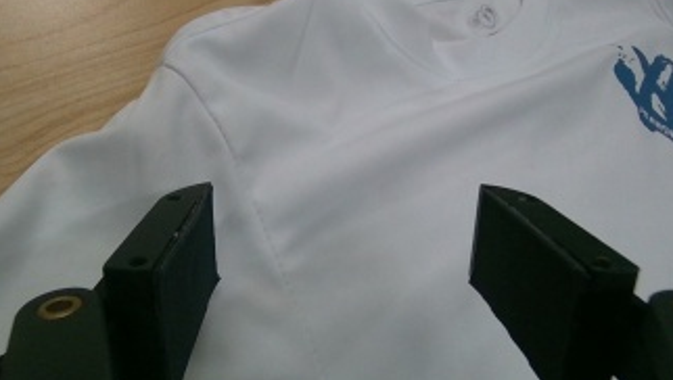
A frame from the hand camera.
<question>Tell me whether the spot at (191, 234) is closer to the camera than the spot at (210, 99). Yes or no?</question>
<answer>yes</answer>
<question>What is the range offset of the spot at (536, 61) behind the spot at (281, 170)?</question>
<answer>~0.071 metres</answer>
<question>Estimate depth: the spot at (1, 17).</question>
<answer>~0.123 metres</answer>
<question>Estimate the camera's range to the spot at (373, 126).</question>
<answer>~0.150 metres</answer>
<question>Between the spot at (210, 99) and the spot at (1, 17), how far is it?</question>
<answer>~0.068 metres</answer>
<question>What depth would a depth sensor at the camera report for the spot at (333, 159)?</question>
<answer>~0.138 metres</answer>
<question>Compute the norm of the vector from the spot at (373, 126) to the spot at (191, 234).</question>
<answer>~0.087 metres</answer>
